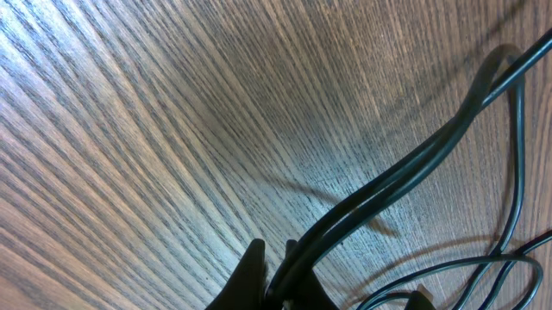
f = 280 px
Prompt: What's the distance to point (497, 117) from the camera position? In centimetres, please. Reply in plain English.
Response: Point (497, 117) appears at a camera distance of 10.8 centimetres.

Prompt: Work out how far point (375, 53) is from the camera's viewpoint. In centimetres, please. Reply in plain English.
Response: Point (375, 53) sits 9.0 centimetres from the camera.

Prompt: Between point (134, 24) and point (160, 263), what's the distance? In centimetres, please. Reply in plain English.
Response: The vector from point (134, 24) to point (160, 263) has a length of 10.4 centimetres.

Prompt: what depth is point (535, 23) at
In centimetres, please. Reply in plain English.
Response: Point (535, 23) is at a depth of 9.1 centimetres.

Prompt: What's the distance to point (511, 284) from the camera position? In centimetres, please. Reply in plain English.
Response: The camera is separated from point (511, 284) by 17.8 centimetres.

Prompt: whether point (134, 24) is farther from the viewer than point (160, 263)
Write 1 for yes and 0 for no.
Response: 0

